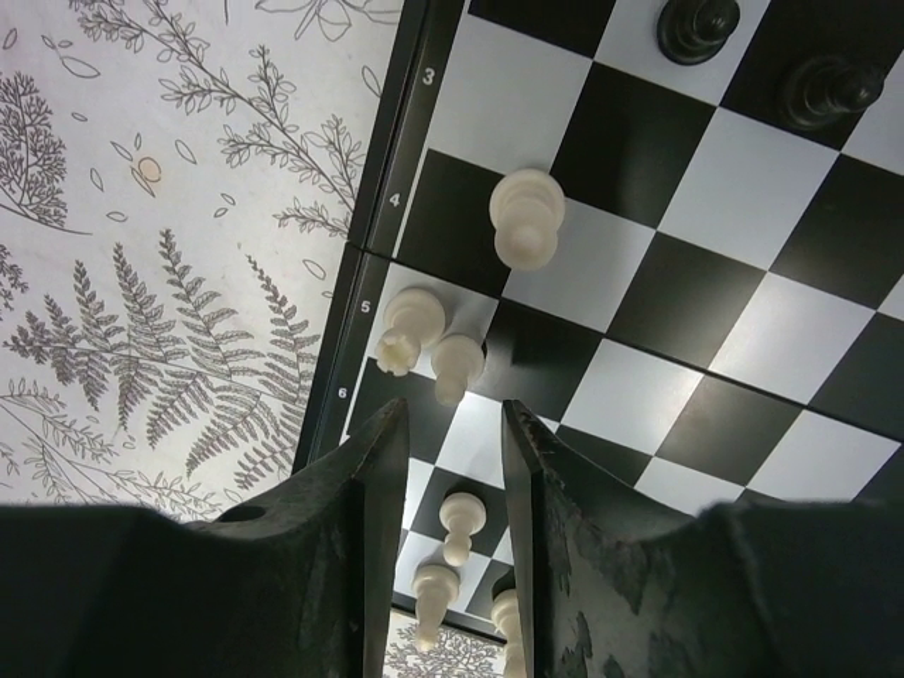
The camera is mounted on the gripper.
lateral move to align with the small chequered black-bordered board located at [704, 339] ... 7 cm to the right.
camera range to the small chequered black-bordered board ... 15 cm.
